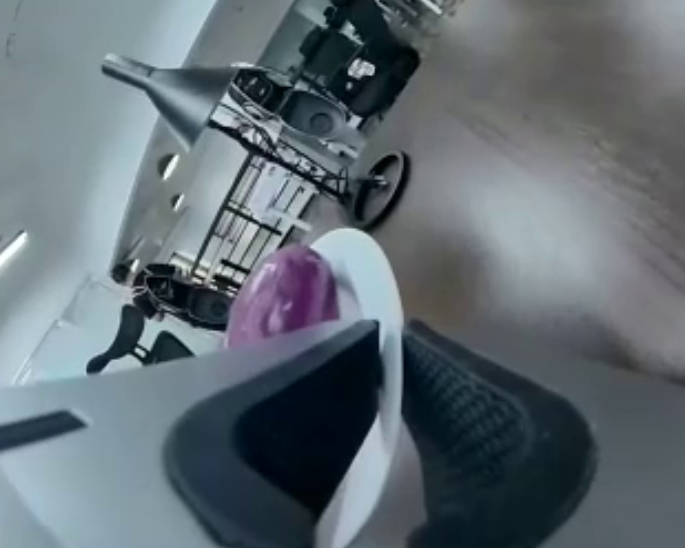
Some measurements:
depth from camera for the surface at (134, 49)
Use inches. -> approximately 114.9 inches
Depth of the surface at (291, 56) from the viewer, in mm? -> approximately 3961 millimeters
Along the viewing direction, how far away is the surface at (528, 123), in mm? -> approximately 266 millimeters
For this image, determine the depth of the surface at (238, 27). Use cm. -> approximately 358.0 centimeters
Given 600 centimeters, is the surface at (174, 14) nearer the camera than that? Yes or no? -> yes
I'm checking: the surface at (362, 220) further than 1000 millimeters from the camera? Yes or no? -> no
